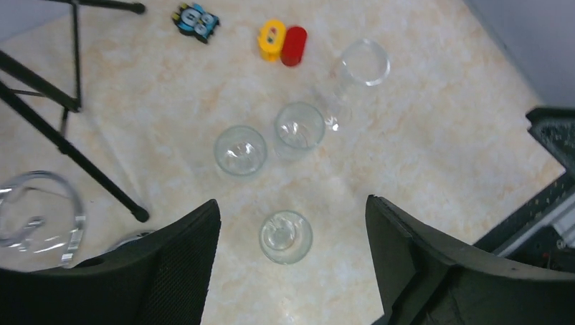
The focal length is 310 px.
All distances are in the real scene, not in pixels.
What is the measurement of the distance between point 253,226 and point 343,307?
19.1 cm

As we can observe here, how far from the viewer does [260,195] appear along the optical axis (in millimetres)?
505

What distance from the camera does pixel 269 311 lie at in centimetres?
47.4

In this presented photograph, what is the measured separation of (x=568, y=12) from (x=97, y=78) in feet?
2.710

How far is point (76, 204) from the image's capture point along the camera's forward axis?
18.71 inches

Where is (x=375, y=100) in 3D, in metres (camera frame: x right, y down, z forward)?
(0.159, -0.112, 0.556)

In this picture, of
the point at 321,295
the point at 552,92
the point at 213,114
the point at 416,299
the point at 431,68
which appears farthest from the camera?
the point at 552,92

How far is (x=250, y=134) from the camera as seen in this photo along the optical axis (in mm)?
516

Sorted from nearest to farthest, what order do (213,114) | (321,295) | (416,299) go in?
(416,299) < (321,295) < (213,114)

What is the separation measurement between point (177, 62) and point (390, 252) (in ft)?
1.701

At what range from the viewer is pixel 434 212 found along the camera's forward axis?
0.527 m

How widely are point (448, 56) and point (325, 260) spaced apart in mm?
450

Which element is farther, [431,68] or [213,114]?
[431,68]

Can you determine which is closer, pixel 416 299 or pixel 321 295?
pixel 416 299

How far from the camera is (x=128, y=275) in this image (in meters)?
0.068

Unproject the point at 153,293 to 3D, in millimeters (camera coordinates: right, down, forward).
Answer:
(-34, 33, 79)

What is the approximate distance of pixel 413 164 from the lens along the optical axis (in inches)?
21.26

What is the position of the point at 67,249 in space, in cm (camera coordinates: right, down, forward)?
(-32.6, 12.9, 46.2)

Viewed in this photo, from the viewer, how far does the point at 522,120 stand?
578 millimetres

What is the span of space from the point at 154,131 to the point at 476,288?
1.706 ft

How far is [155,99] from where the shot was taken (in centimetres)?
51.8

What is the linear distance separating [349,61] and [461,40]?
37.6 centimetres

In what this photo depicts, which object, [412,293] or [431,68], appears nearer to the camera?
[412,293]
